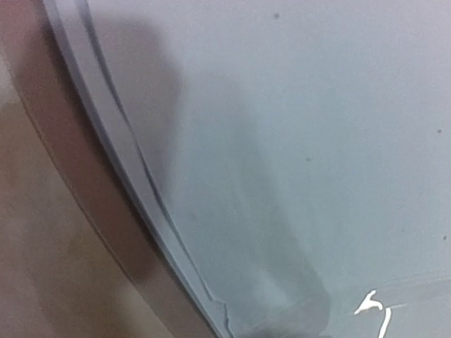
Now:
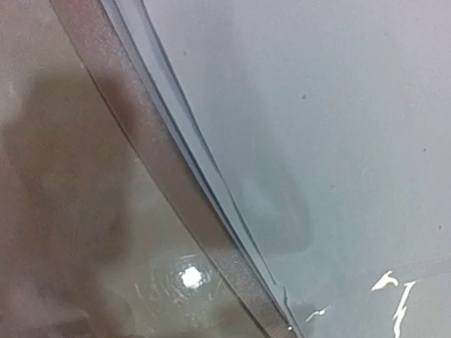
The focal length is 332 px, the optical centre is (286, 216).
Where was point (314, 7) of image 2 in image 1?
out of view
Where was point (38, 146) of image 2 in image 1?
out of view
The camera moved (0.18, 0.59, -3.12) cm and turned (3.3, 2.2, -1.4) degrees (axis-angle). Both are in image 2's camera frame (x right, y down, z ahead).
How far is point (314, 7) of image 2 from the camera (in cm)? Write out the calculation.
Match in image 1: out of view, so can't triangulate
Estimated depth ≈ 10.0 cm
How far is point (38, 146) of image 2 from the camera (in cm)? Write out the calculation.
Match in image 1: out of view, so can't triangulate
Estimated depth ≈ 7.3 cm
